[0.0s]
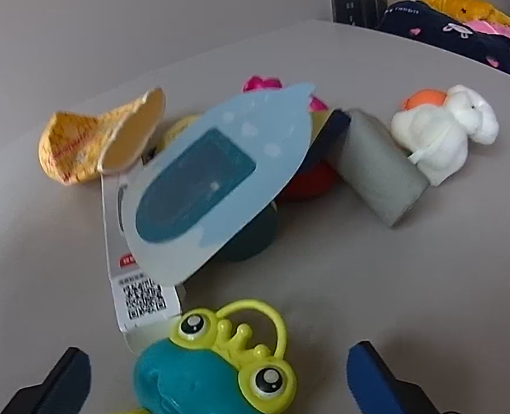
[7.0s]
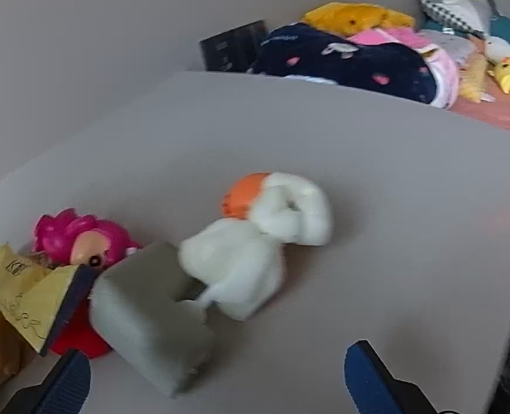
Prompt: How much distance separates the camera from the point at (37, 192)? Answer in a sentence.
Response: The depth is 315 mm.

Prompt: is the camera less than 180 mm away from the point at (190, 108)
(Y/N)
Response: N.

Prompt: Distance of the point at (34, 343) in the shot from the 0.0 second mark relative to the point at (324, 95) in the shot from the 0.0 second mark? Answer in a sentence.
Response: They're about 288 mm apart.

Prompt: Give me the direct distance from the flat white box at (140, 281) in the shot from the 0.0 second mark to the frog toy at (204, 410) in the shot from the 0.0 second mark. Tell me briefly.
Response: Roughly 62 mm in a straight line.

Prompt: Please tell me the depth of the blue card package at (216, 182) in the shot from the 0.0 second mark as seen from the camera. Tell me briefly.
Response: Approximately 144 mm.

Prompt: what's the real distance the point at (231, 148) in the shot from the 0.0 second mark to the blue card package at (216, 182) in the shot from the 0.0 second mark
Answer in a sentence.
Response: They're about 18 mm apart.

